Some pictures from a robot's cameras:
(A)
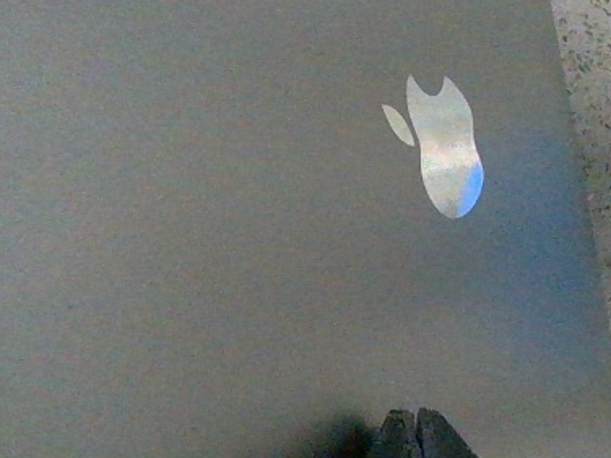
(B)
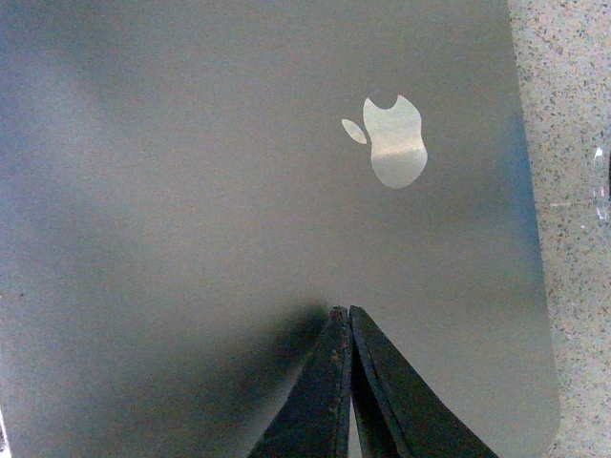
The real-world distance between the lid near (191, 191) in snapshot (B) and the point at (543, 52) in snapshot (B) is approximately 0.22 m.
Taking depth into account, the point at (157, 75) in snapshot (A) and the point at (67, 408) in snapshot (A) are 0.04 m apart.
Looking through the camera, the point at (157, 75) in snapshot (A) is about 0.08 m away.
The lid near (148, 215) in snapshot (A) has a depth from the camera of 0.08 m.
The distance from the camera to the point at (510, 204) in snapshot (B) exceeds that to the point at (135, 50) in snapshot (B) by 0.11 m.
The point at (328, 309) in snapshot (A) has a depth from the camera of 0.10 m.
